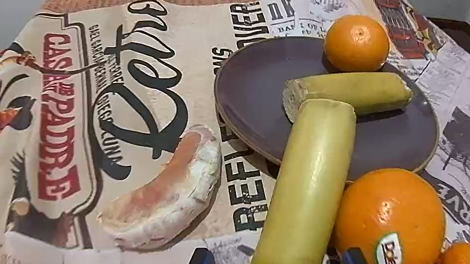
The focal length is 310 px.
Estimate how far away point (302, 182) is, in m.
0.156
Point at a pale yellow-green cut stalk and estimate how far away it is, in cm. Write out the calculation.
Position in the image: (316, 160)
Opposite edges: (274, 189), (337, 208)
Size in pixels = √((337 - 274)² + (208 - 189)²) = 66 px
Physical size ≈ 3.4 cm
Distance = focal length × physical size / size in pixels = 310 × 3.4 / 66 = 16.0 cm
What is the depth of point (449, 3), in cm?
158.7
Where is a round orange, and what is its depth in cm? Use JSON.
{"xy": [357, 43], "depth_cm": 26.1}
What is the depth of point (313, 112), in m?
0.169
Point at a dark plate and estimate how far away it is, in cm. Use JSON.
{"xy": [399, 138], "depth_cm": 24.1}
